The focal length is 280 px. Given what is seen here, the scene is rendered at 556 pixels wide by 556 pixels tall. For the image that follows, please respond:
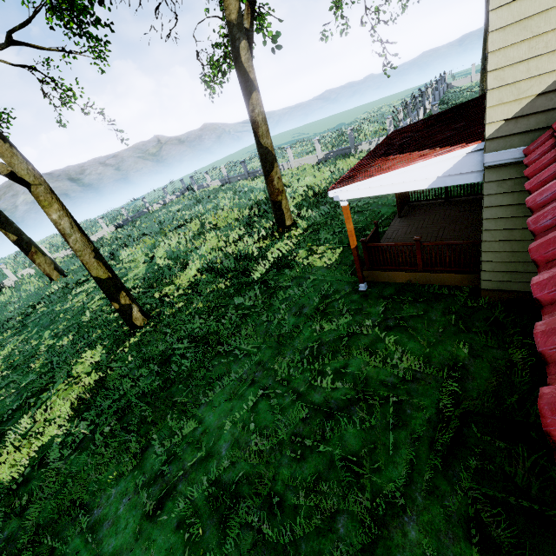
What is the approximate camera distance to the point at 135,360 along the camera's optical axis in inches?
367

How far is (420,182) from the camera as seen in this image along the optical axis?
5832 mm

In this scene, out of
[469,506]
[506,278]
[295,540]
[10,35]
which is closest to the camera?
[469,506]

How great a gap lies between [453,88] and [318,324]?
4810 cm

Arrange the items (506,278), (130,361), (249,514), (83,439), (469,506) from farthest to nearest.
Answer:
(130,361), (83,439), (506,278), (249,514), (469,506)

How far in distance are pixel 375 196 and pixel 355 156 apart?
1056 centimetres

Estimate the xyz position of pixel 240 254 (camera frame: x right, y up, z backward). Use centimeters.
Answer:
(-176, 107, -1291)

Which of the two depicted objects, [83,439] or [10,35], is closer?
[83,439]

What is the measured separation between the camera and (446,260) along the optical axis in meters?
7.06

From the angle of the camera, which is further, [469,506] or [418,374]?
[418,374]

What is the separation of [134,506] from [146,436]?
1.46m

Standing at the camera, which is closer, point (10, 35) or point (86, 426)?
point (86, 426)

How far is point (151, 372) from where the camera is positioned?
8492 mm

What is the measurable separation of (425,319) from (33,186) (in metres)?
12.2

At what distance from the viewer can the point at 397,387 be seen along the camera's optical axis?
5484 millimetres

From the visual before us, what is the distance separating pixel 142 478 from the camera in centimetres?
547

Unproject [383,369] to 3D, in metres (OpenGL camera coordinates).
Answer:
(2.25, -1.95, -5.92)

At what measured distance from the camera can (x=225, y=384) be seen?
7070 millimetres

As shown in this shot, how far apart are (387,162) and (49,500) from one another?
1058cm

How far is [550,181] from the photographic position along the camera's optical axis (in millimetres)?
3281

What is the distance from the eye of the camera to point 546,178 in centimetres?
332

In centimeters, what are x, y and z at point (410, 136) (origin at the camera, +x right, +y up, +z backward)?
(389, 415, -816)

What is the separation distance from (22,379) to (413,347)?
14.0 m
